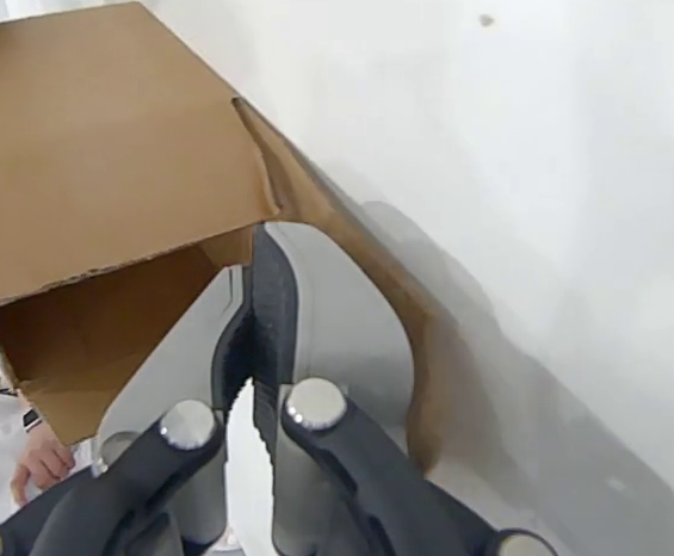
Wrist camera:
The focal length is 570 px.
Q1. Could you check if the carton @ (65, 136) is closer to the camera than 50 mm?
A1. No

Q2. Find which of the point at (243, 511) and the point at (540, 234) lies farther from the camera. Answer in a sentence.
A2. In terms of distance to the camera, between the point at (243, 511) and the point at (540, 234) the larger belongs to the point at (243, 511).

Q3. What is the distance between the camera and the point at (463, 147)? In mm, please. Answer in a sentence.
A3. Seen from the camera, the point at (463, 147) lies at a depth of 79 mm.

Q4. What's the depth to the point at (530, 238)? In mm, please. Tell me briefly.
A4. The point at (530, 238) is at a depth of 75 mm.

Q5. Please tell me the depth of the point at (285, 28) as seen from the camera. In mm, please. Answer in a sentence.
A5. From the lens, the point at (285, 28) is about 108 mm away.

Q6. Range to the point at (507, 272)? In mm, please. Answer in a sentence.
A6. From the lens, the point at (507, 272) is about 80 mm away.

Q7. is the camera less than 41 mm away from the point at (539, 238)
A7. No

